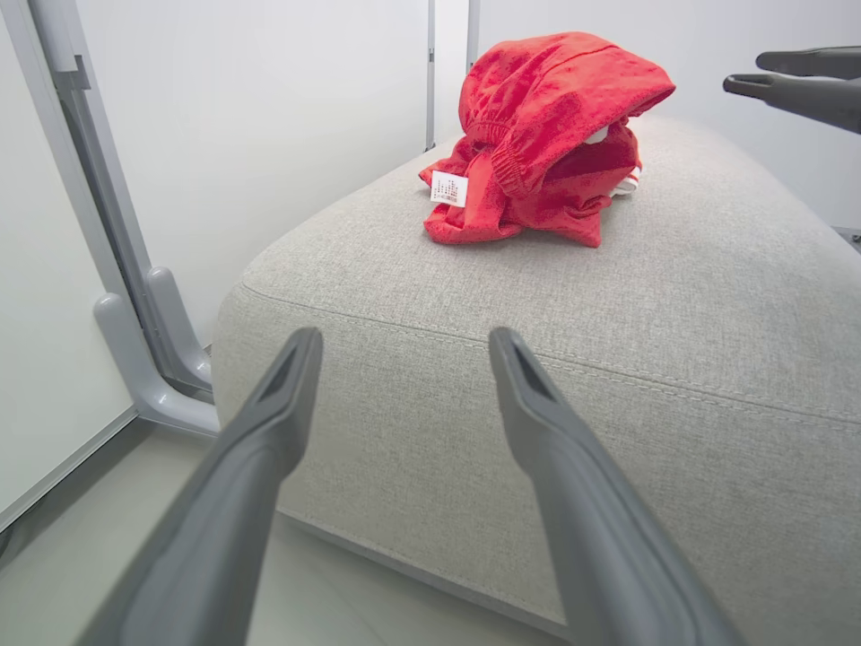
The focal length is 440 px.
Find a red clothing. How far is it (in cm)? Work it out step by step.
Pixel: (544, 135)
Edge pixels: (500, 239), (596, 36)
Span in the image = √((596 - 500)² + (239 - 36)²) = 225 px
Actual span ≈ 15.1 cm
Depth = focal length · actual span / span in the image = 440 · 15.1 / 225 = 29.5 cm
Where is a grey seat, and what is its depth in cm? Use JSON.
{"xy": [697, 296], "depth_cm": 27.6}
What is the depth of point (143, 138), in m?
0.540
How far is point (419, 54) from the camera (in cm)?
127.7
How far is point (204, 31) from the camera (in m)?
0.591
